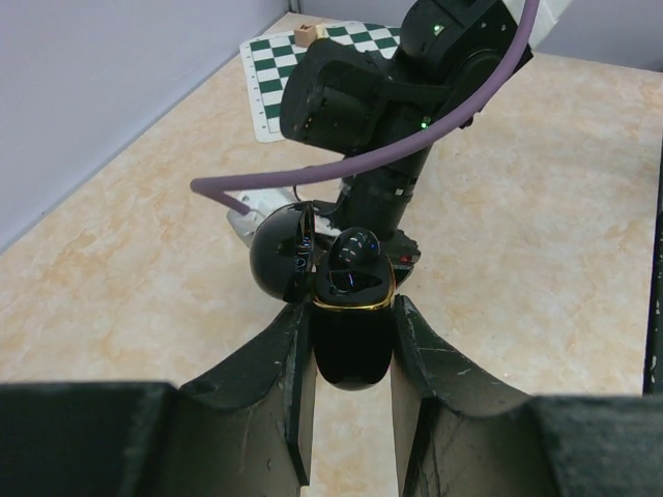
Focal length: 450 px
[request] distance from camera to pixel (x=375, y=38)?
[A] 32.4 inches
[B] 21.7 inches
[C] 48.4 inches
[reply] A
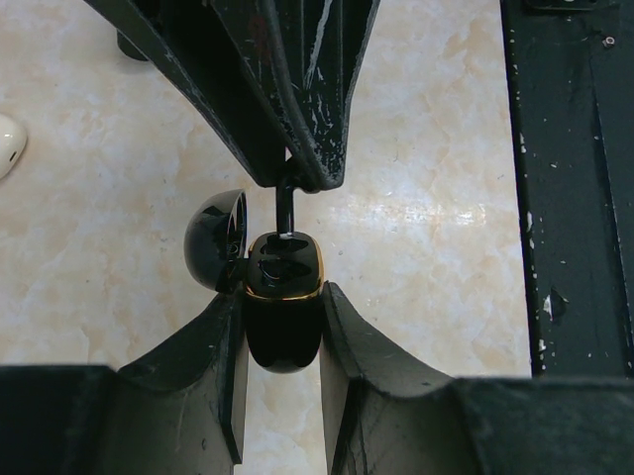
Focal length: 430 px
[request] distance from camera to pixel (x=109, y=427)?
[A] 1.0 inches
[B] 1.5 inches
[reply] B
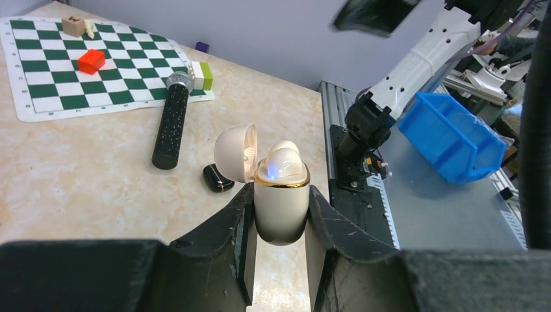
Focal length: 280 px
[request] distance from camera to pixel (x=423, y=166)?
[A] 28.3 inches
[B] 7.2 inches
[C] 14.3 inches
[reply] A
